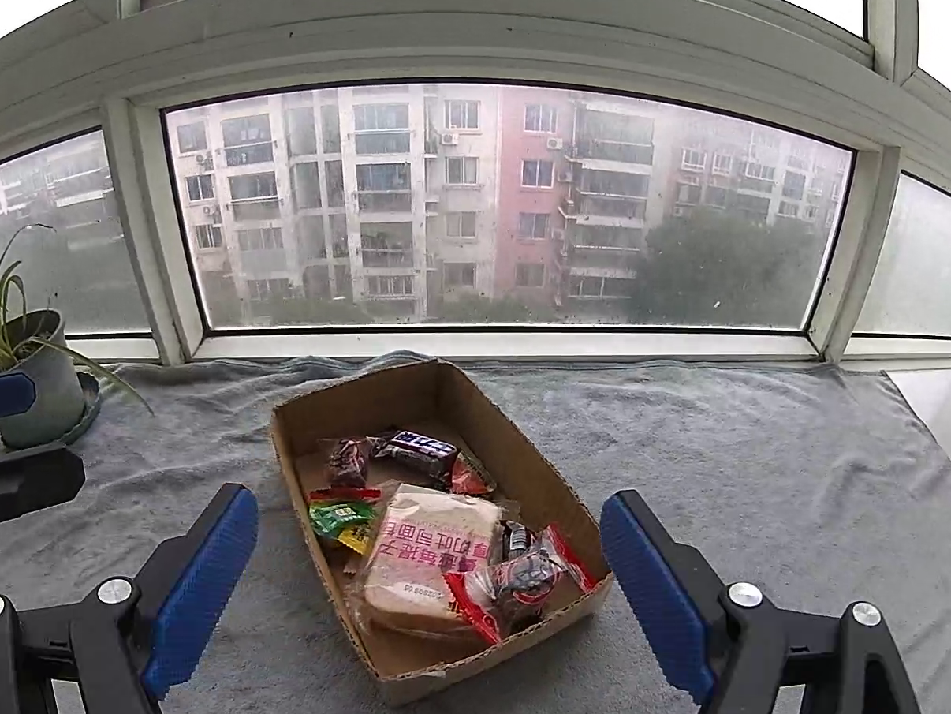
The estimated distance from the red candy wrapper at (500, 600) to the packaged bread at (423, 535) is three inches.
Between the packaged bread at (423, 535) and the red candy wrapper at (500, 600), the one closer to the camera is the red candy wrapper.
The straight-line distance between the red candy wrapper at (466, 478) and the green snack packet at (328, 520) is four inches.
